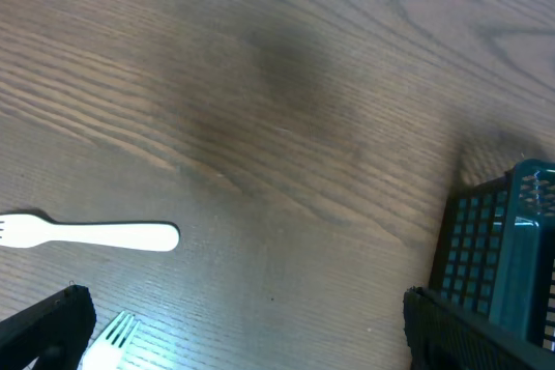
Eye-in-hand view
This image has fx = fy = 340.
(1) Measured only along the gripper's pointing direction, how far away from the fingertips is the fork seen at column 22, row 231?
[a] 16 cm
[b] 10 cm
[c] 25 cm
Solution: a
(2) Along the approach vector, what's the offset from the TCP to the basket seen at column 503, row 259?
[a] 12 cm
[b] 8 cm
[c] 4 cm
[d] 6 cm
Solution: a
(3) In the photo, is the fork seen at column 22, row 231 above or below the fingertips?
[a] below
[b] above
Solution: b
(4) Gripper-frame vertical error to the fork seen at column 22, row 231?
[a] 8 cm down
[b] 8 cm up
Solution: a
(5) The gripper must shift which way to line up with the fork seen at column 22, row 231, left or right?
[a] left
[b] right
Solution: a
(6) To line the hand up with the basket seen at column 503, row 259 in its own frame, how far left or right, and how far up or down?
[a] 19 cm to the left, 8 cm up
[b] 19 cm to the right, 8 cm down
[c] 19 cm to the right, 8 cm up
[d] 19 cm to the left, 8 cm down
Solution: b
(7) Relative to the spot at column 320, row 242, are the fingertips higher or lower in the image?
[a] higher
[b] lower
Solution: b
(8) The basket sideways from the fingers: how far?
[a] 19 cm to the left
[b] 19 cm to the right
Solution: b
